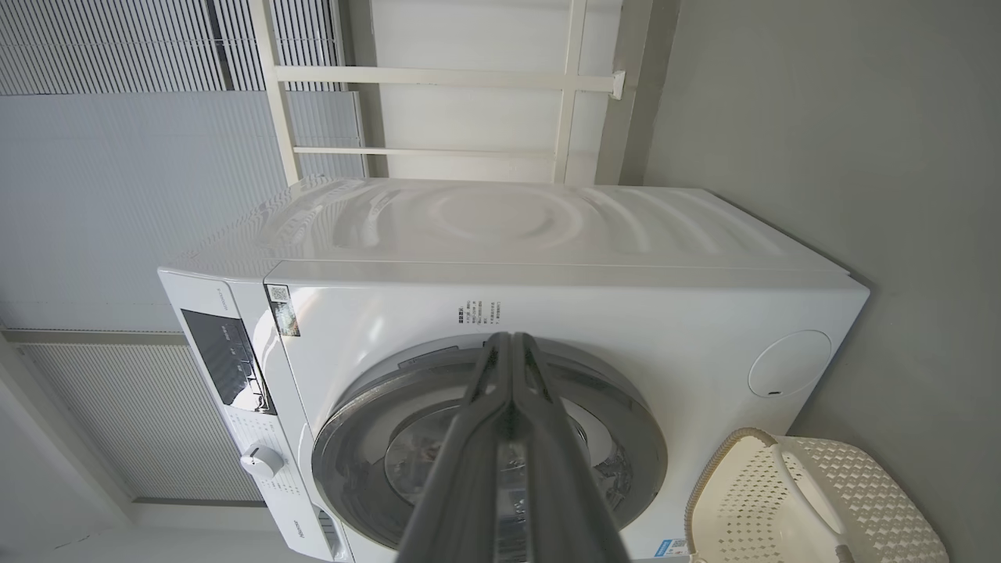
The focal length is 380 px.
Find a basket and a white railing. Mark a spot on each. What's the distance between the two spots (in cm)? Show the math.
Basket: pixel (856, 517), depth ~ 31.5 cm
White railing: pixel (568, 83), depth ~ 98.2 cm
Difference across the image ~ 73.2 cm
Depth difference = 98.2 - 31.5 = 66.7 cm
Straight-line distance = sqrt(difference across the image**2 + depth difference**2) = sqrt(73.2**2 + 66.7**2) = 99.0 cm
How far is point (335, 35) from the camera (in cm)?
97.8
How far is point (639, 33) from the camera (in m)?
0.902
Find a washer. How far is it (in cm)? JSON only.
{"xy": [346, 295], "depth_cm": 38.1}
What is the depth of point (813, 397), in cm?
48.3
